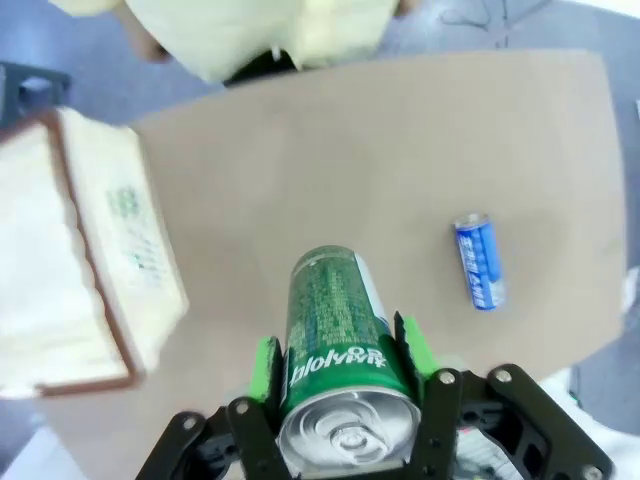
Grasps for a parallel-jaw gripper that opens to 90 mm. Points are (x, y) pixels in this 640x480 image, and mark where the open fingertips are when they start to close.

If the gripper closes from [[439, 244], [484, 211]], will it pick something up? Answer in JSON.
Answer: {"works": false, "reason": "off_balance"}

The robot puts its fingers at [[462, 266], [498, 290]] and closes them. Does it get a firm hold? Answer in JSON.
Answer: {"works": false, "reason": "slips"}

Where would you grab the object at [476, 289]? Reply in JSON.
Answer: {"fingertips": [[453, 281], [502, 255]]}

